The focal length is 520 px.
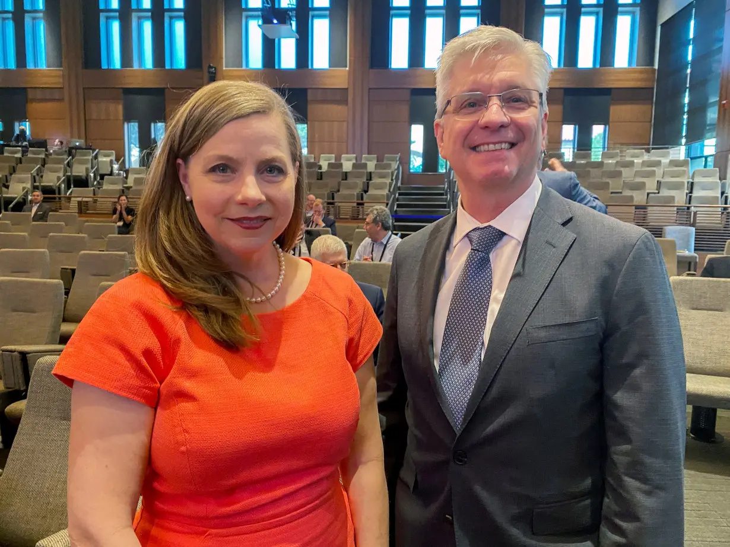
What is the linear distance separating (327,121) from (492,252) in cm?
1339

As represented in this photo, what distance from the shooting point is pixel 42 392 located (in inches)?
63.5

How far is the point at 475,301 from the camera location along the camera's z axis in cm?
109

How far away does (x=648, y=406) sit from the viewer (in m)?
0.93

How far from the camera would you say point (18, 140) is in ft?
42.7

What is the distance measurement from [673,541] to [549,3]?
15.0m

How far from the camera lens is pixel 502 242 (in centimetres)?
112

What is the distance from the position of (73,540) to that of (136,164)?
15949 millimetres

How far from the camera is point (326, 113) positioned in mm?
13812

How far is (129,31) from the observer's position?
14.3 m

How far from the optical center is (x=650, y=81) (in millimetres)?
13086

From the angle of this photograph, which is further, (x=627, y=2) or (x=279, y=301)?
(x=627, y=2)

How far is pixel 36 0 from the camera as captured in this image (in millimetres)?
14539

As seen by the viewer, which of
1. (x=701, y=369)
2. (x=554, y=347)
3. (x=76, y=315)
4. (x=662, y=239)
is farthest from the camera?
(x=662, y=239)

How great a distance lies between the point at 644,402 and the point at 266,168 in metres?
0.79

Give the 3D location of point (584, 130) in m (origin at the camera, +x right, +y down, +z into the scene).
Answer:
(5.90, -3.85, 14.09)

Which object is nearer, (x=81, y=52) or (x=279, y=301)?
(x=279, y=301)

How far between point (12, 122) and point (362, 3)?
409 inches

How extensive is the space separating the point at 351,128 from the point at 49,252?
9374 mm

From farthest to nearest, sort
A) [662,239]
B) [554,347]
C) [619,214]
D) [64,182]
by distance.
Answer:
[64,182], [619,214], [662,239], [554,347]

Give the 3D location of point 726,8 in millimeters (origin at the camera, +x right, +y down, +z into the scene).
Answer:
(6846, -5041, 9922)

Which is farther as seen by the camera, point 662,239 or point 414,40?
point 414,40

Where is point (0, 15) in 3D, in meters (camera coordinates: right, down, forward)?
(-10.23, -7.27, 14.71)
